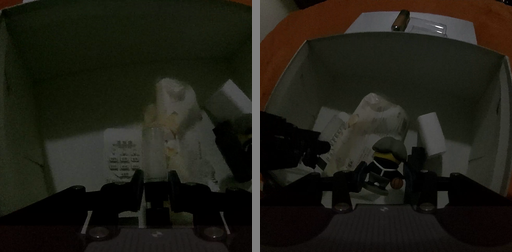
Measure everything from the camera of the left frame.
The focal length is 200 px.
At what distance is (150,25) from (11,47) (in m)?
0.157

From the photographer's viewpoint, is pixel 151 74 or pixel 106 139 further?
pixel 151 74

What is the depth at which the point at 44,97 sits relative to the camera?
0.797 ft

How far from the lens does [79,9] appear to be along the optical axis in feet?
0.531

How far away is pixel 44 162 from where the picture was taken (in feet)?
0.713

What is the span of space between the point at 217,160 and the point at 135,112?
5.14 inches

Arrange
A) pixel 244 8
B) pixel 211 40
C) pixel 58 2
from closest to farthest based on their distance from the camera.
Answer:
pixel 58 2 → pixel 244 8 → pixel 211 40

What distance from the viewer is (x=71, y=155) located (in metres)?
0.224

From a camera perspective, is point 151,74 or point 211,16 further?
point 151,74

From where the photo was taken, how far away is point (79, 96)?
9.79 inches

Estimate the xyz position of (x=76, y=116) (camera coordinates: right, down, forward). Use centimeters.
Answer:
(-6.2, -1.2, 23.9)

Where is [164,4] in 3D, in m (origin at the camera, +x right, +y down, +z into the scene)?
(0.036, -0.132, 0.179)

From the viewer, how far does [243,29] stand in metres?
0.233

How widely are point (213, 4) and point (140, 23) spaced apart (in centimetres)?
9.1

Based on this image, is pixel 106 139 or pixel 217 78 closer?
pixel 106 139

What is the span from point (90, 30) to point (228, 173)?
0.253 meters

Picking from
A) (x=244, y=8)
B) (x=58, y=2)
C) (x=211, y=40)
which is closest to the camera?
(x=58, y=2)

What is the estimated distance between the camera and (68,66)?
0.242m

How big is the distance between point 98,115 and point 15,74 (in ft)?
0.375

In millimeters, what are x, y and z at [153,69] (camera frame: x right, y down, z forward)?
(38, -83, 277)

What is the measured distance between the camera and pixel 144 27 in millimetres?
211

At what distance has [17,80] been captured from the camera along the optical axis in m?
0.178

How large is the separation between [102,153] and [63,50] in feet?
0.430
